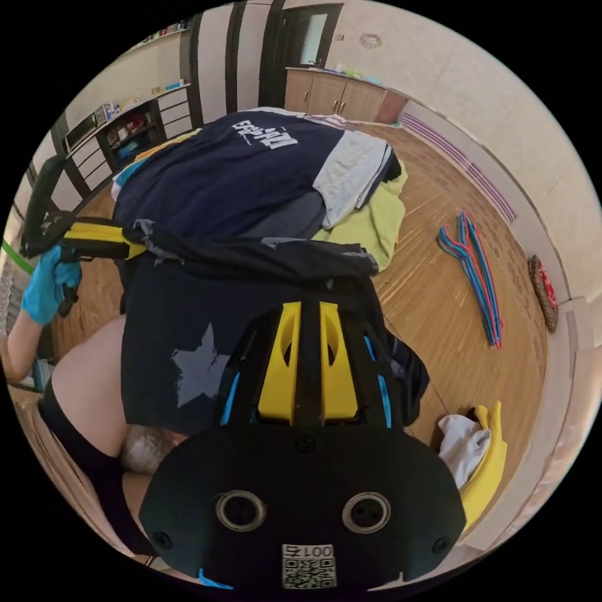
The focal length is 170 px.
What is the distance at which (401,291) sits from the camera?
0.935ft

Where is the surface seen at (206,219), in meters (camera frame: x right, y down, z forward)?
(-0.149, -0.133, 0.228)

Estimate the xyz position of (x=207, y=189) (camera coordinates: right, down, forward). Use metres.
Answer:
(-0.166, -0.202, 0.238)

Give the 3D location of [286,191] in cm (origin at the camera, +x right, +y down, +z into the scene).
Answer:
(-2.7, -19.0, 25.5)

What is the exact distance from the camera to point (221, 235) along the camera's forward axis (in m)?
0.229

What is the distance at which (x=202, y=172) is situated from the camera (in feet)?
0.789

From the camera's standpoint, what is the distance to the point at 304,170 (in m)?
0.258

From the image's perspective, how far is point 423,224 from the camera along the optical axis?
0.372 meters

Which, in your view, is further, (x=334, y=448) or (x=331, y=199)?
(x=331, y=199)

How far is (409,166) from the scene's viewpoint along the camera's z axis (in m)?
0.524

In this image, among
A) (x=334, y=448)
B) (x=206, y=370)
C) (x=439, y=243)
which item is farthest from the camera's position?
(x=439, y=243)

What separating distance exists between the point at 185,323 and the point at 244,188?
226 mm

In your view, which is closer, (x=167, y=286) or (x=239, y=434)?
(x=239, y=434)

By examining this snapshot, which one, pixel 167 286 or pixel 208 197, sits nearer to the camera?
pixel 167 286

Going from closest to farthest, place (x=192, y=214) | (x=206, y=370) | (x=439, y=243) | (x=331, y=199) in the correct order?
(x=206, y=370), (x=192, y=214), (x=331, y=199), (x=439, y=243)

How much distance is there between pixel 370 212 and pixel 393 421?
0.326 m

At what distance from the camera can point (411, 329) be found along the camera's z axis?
265 mm

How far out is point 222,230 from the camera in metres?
0.229

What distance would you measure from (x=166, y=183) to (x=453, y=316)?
0.637m

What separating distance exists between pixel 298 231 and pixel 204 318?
0.609 ft

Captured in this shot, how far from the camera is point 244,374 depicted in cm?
7.1

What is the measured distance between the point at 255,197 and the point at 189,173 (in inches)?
6.37

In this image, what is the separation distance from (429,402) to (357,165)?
45.3 centimetres
